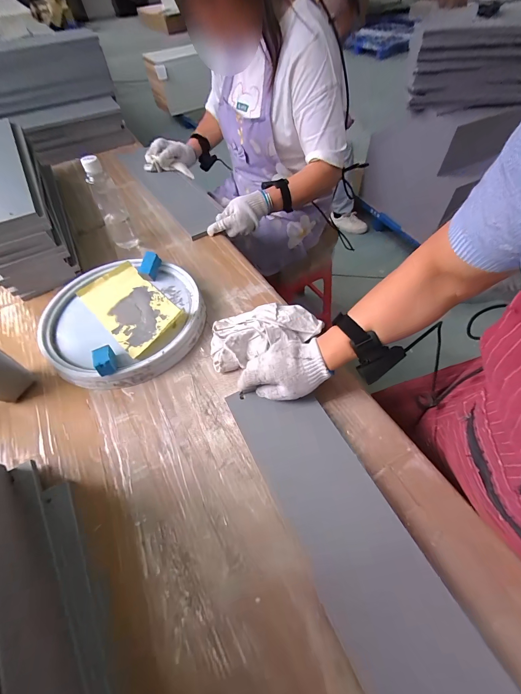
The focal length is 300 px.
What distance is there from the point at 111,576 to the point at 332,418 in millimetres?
352

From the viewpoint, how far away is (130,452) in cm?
45.0

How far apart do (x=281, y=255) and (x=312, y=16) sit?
20.16 inches

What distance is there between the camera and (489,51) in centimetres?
133.2

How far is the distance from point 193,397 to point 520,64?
6.774ft

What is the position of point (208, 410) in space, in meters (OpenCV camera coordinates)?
(-0.083, 0.104, 0.479)

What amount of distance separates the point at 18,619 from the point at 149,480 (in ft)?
0.594

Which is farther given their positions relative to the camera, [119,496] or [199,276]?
[199,276]

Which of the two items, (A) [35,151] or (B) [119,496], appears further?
(A) [35,151]

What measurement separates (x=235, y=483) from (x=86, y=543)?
0.662 feet

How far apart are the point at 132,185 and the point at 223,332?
0.699 m

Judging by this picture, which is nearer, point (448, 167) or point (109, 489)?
point (109, 489)

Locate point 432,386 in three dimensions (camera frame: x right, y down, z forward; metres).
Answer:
(0.315, 0.073, 0.531)

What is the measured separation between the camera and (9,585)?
1.112 ft

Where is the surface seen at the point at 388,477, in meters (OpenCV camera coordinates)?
(0.178, 0.182, 0.401)

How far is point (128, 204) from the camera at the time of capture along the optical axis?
2.791ft

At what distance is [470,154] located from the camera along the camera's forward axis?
4.924 feet

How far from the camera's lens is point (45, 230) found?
59.5 cm

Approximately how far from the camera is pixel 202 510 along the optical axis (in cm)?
39.4

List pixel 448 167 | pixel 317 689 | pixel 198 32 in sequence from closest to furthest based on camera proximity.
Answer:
1. pixel 317 689
2. pixel 198 32
3. pixel 448 167

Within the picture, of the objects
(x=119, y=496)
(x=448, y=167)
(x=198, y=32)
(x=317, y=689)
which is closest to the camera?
(x=317, y=689)

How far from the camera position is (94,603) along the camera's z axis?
0.343 m

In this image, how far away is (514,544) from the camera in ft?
1.051
